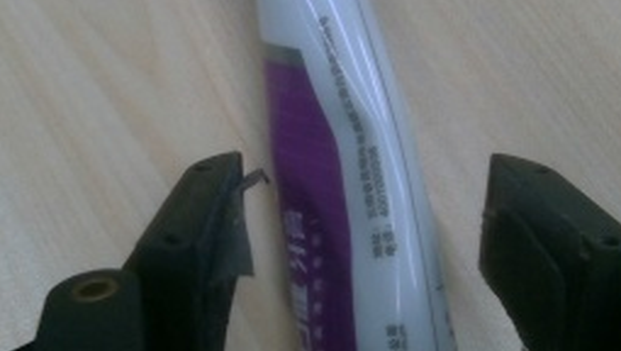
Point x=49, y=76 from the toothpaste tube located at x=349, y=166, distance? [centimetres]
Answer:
Approx. 8.4 centimetres
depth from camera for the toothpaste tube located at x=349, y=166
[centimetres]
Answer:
Approx. 9.9 centimetres
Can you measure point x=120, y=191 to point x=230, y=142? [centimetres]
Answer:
Approx. 2.9 centimetres
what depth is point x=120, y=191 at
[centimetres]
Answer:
Approx. 12.8 centimetres
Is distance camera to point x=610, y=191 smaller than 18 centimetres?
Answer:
Yep
